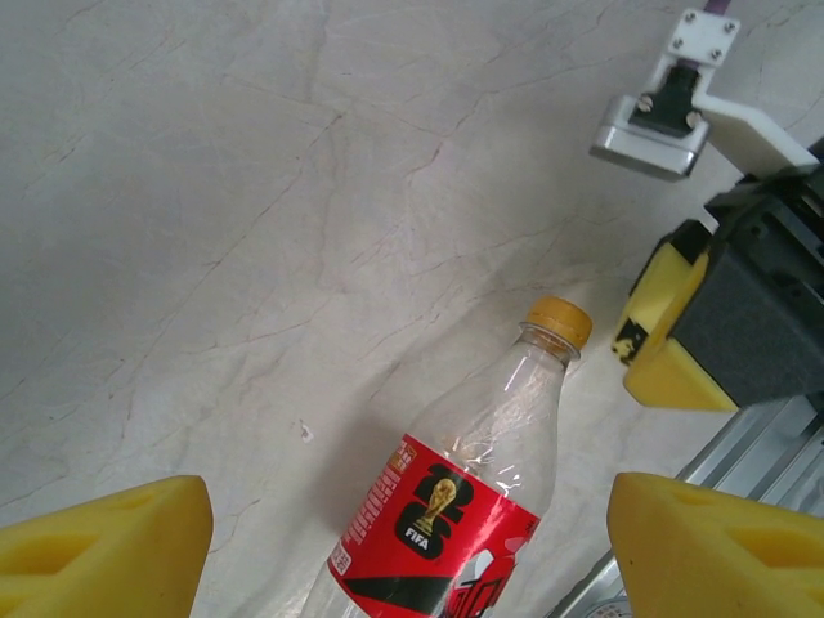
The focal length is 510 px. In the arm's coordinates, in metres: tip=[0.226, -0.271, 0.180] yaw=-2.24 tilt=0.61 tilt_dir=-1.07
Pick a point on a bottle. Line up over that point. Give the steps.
Bottle: at (447, 518)
Going straight down, the gripper lands at: (319, 414)
Gap right in the picture ≈ 0.042 m
Gap up in the picture ≈ -0.034 m
Picture right, in the arm's axes = (cos(yaw), sin(yaw)) = (cos(-2.24), sin(-2.24)) = (-0.620, -0.784)
Picture up, in the arm's axes = (-sin(yaw), cos(yaw)) = (0.784, -0.620)
Move = gap right × picture right + gap up × picture up = 0.042 × (-0.620, -0.784) + (-0.034) × (0.784, -0.620) = (-0.053, -0.012) m
New position = tip + move = (0.226, -0.271) + (-0.053, -0.012) = (0.173, -0.283) m
Length of the move = √((-0.053)² + (-0.012)²) = 0.054 m
Already lined up (within 0.02 m)? 0.054 ≥ 0.02, so no
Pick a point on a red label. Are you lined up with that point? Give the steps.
Red label: at (433, 540)
Going straight down, the gripper lands at: (319, 414)
Gap right in the picture ≈ 0.036 m
Gap up in the picture ≈ -0.041 m
Picture right, in the arm's axes = (cos(yaw), sin(yaw)) = (cos(-2.24), sin(-2.24)) = (-0.620, -0.784)
Picture up, in the arm's axes = (-sin(yaw), cos(yaw)) = (0.784, -0.620)
Move = gap right × picture right + gap up × picture up = 0.036 × (-0.620, -0.784) + (-0.041) × (0.784, -0.620) = (-0.054, -0.003) m
New position = tip + move = (0.226, -0.271) + (-0.054, -0.003) = (0.172, -0.274) m
Length of the move = √((-0.054)² + (-0.003)²) = 0.054 m
Lined up (within 0.02 m)? 0.054 ≥ 0.02, so no
